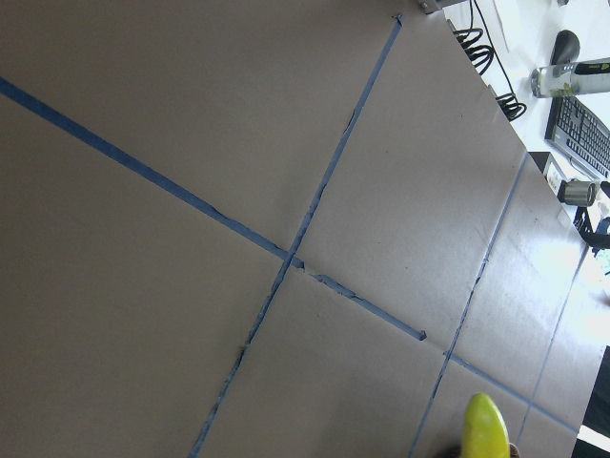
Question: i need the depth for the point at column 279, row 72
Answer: 0.455 m

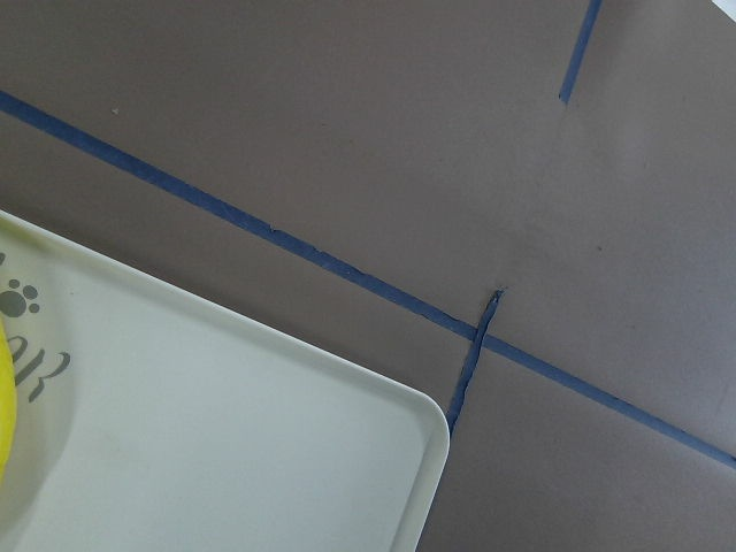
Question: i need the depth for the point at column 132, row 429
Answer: 0.296 m

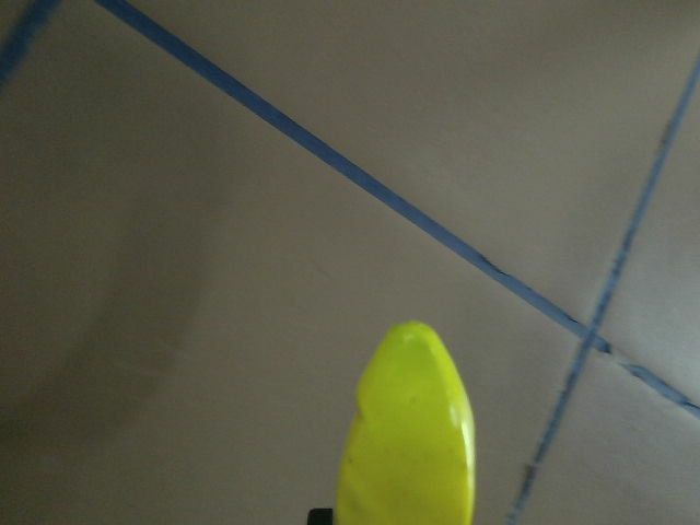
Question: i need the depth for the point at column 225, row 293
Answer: 0.296 m

